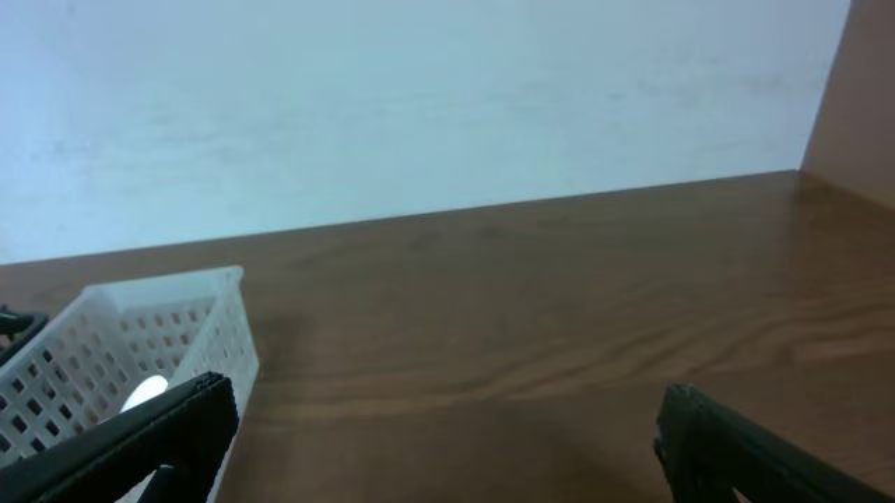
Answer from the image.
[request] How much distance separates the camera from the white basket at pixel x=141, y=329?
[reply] about 34.7 centimetres
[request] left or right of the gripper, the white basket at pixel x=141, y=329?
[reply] left
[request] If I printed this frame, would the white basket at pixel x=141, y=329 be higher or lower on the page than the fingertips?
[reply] higher
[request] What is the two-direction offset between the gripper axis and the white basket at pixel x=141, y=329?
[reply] 23.4 centimetres to the left, 12.8 centimetres down
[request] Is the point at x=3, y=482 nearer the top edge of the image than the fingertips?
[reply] no
